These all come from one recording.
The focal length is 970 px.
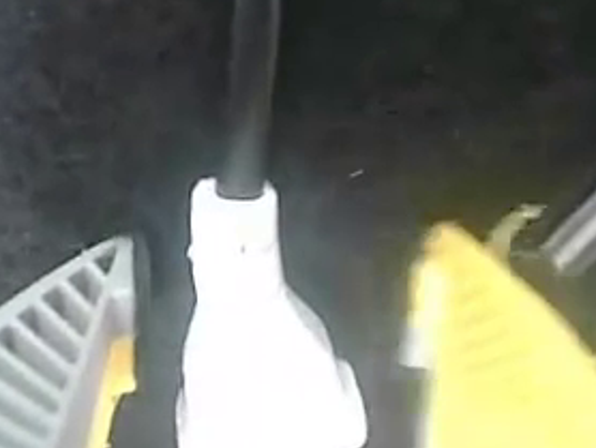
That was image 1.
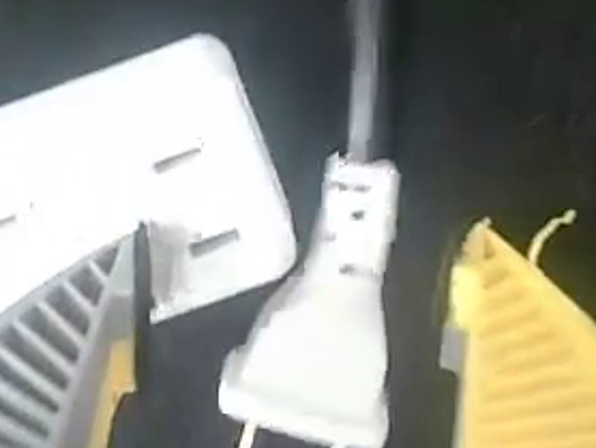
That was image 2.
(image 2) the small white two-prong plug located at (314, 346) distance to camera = 141 mm
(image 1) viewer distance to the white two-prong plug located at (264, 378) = 120 mm
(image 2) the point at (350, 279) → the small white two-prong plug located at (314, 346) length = 11 mm
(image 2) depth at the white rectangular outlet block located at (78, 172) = 130 mm
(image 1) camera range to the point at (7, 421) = 94 mm
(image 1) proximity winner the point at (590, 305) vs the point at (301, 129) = The point at (301, 129)
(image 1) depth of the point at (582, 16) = 99 mm
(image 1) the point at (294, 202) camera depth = 112 mm
